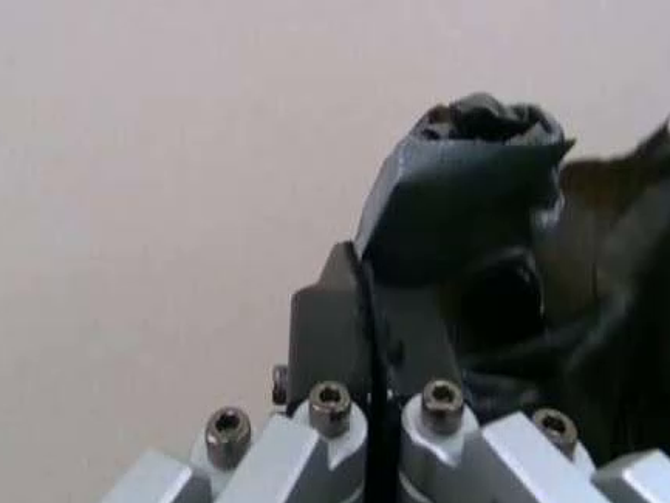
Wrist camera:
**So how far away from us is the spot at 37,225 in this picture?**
355 mm

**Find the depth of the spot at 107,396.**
357 mm

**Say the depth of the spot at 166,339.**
373 mm

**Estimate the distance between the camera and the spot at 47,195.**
359 mm

